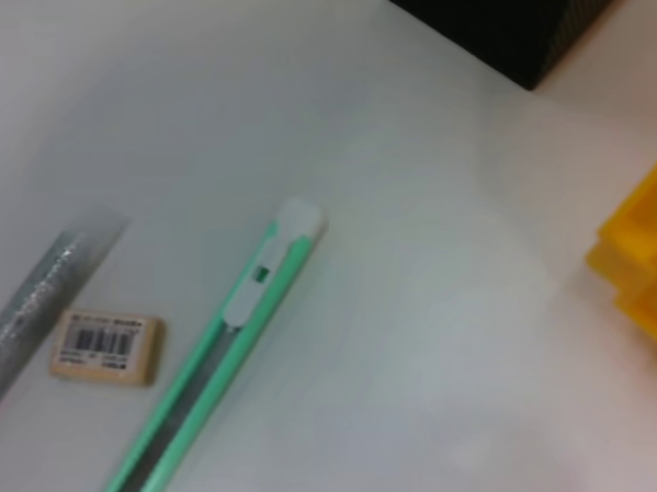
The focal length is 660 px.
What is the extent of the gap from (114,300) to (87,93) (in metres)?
0.085

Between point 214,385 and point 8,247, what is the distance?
94mm

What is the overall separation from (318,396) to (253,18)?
5.91 inches

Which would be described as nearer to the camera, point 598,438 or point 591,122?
point 598,438

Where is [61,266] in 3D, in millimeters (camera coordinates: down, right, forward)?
(7, -90, 229)

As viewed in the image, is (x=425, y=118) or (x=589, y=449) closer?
(x=589, y=449)

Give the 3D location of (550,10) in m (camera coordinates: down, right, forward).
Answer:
(-0.072, 0.068, 0.205)

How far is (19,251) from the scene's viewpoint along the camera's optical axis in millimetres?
240

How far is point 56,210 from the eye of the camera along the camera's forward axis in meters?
0.245

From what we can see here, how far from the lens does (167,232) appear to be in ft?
0.780

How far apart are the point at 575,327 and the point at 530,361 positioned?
0.019 m

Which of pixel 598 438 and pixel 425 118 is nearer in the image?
pixel 598 438

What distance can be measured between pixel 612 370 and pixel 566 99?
0.099 metres

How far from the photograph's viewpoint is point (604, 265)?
196mm

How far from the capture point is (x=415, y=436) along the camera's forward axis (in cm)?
20.7

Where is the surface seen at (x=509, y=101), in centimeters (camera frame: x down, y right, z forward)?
(-5.3, 6.6, 24.4)

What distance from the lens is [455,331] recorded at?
21.7 centimetres

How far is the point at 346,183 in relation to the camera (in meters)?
0.238

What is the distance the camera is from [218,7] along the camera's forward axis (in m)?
0.268

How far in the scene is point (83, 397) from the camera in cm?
21.9

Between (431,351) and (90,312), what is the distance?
0.111 metres
